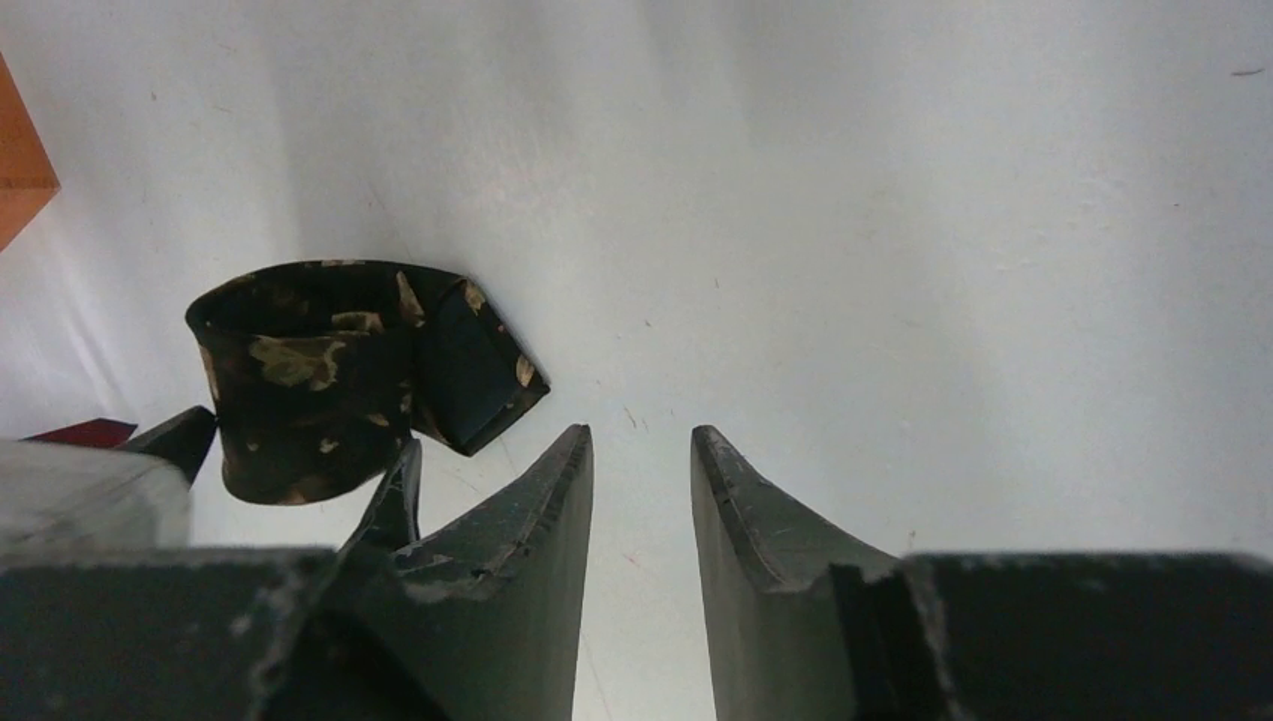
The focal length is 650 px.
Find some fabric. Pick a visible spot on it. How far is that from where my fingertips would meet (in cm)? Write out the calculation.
Where the fingertips would meet: at (638, 439), depth ≈ 14.9 cm
Fabric: at (359, 352), depth ≈ 24.5 cm
Ahead = object depth - fingertip depth = 24.5 - 14.9 = 9.6 cm
Right of the fingertips ≈ -10.7 cm
Down from the fingertips ≈ -2.1 cm
Total distance = √(ahead² + right² + down²) = √(9.6² + (-10.7)² + (-2.1)²) = 14.5 cm
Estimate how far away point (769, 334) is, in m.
0.213
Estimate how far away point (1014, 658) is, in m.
0.030
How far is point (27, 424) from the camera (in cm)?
52.1
